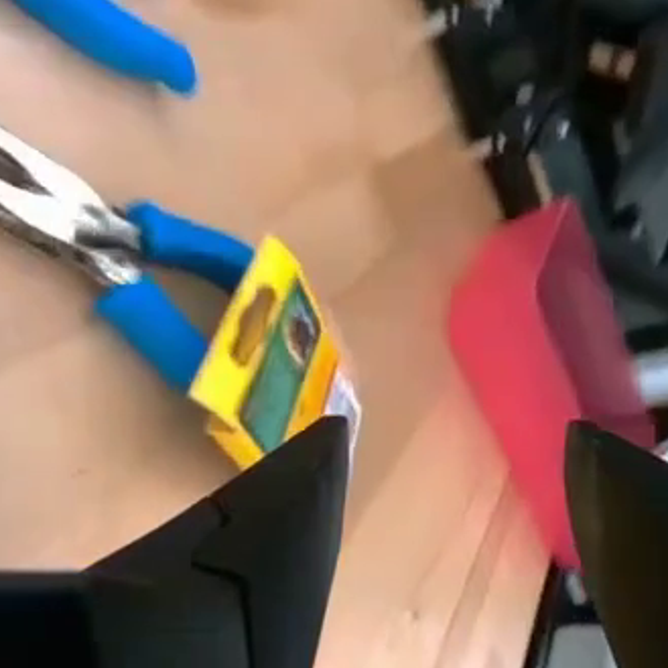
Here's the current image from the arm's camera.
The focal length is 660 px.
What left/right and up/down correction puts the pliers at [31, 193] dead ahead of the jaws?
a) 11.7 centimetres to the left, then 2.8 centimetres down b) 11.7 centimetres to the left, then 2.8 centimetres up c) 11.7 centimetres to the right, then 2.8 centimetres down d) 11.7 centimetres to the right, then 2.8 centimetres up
b
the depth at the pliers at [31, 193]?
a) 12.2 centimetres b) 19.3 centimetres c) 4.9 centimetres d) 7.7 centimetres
b
